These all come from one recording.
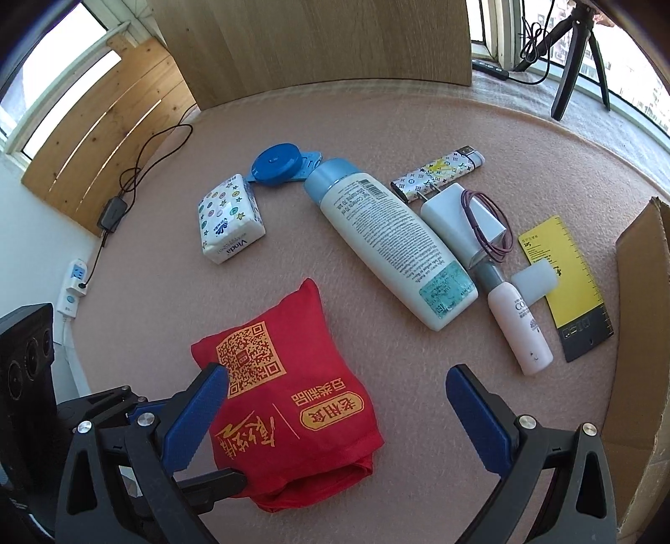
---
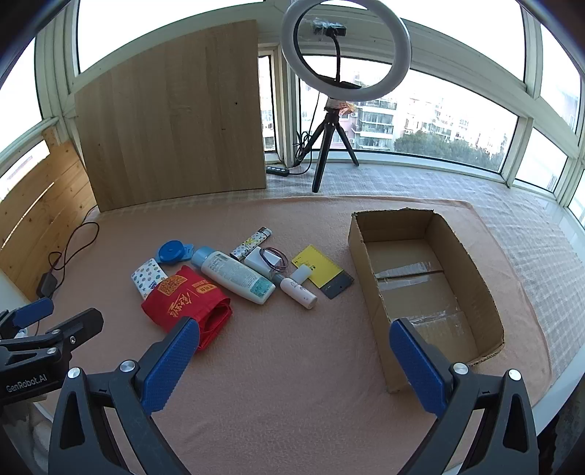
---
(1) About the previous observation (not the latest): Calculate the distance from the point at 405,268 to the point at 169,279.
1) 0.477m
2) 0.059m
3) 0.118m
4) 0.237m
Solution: 4
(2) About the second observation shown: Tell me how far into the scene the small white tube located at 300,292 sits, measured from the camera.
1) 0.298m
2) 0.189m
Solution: 1
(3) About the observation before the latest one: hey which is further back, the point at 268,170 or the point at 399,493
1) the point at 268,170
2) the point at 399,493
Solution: 1
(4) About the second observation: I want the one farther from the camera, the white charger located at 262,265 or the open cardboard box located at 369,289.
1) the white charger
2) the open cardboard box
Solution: 1
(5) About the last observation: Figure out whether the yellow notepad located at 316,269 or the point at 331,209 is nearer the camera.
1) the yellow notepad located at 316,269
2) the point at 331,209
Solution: 1
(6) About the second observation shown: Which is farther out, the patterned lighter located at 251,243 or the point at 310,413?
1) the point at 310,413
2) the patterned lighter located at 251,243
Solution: 2
